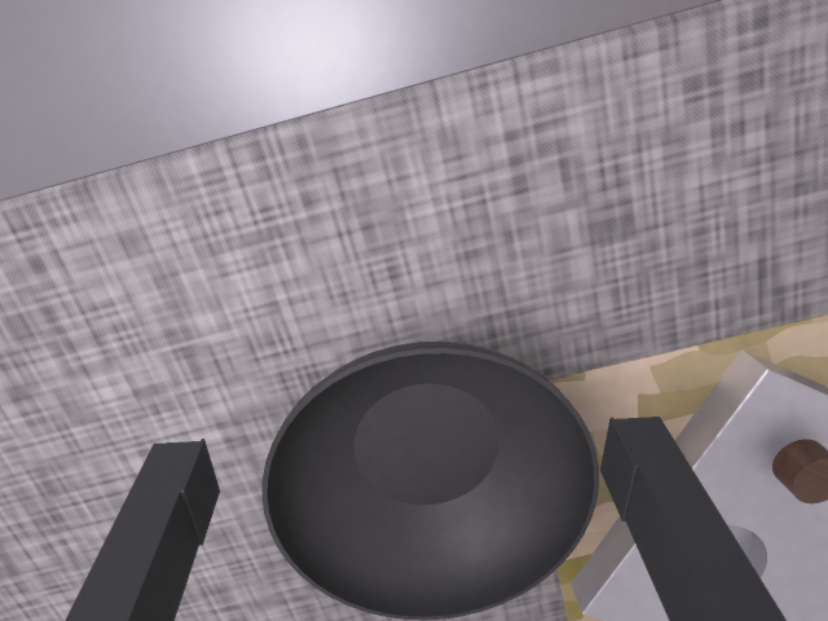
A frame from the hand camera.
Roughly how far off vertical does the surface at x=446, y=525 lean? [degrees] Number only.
59
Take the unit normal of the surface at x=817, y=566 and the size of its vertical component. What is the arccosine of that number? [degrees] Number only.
0
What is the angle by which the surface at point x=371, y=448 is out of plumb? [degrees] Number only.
90
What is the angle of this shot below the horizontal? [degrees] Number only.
68
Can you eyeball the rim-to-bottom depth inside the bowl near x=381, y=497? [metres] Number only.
0.026
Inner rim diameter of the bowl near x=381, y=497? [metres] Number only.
0.098
